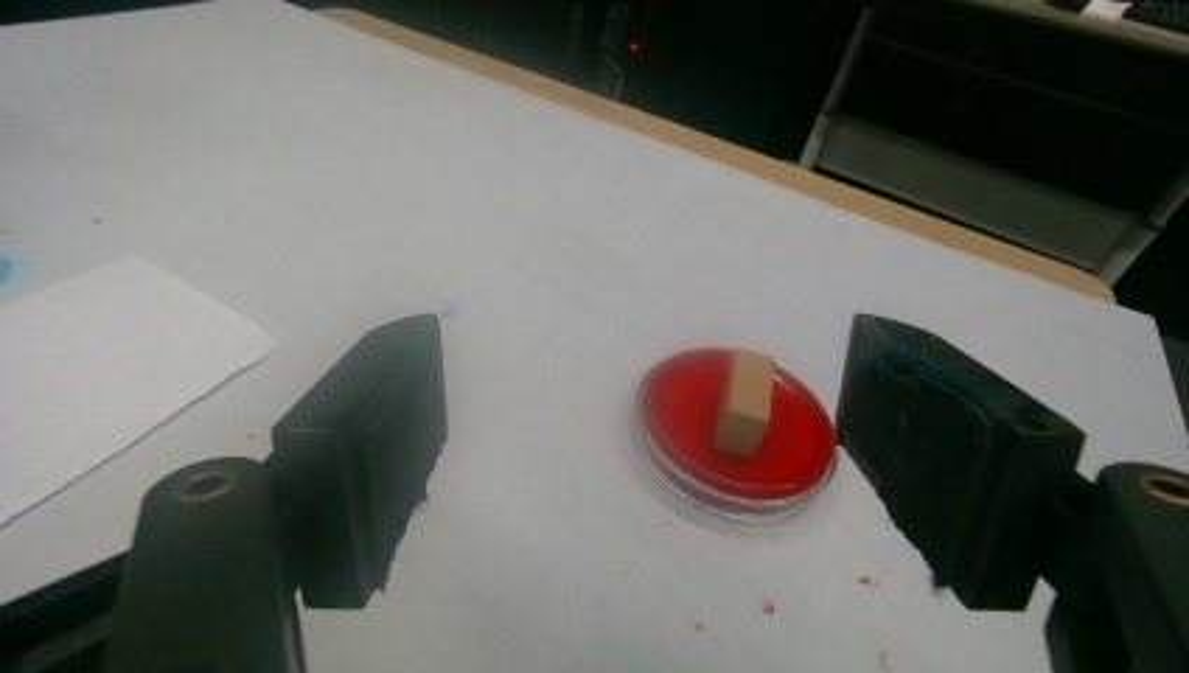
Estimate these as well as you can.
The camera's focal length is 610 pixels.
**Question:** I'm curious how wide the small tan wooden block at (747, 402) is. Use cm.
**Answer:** 1.6 cm.

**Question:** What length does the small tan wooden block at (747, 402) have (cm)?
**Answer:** 3.7 cm.

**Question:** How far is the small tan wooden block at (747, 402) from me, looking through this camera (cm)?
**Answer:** 21.1 cm.

